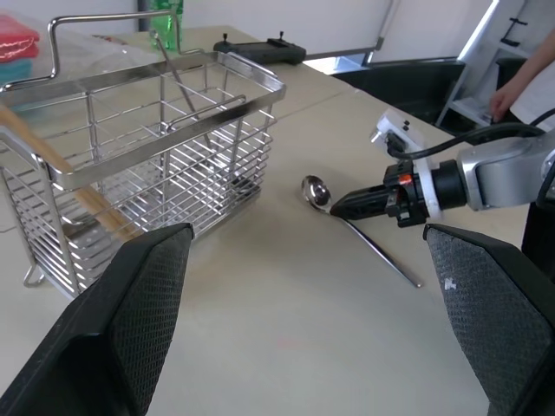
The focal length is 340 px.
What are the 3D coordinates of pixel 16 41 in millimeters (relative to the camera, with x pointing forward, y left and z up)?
(378, 290, 184)

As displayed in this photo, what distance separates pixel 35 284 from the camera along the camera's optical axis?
257 millimetres

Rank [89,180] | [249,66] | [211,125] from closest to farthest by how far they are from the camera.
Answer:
1. [89,180]
2. [211,125]
3. [249,66]

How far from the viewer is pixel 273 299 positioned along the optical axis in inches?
11.67

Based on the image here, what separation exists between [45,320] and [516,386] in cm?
27.9

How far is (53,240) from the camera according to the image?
233 mm

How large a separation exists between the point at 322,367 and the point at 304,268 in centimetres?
9.5

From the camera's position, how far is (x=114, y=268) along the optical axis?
2.75 inches

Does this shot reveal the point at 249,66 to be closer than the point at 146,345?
No

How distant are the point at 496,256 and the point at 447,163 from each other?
0.29 m

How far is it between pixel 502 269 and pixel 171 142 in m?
0.19

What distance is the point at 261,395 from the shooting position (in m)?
0.23

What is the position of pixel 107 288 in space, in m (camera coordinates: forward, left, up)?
(0.064, 0.032, -0.015)

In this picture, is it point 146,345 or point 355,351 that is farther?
point 355,351

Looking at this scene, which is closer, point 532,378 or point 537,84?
point 532,378

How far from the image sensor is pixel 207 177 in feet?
1.10

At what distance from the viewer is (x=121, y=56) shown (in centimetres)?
48.0

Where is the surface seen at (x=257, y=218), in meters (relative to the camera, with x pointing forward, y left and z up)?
(0.367, 0.023, -0.012)

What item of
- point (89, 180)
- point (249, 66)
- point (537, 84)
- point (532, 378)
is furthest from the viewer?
point (537, 84)

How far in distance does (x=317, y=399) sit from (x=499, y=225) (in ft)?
1.20

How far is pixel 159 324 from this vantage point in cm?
7.6

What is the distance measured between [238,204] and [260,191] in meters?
0.05

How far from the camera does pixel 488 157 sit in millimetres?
305
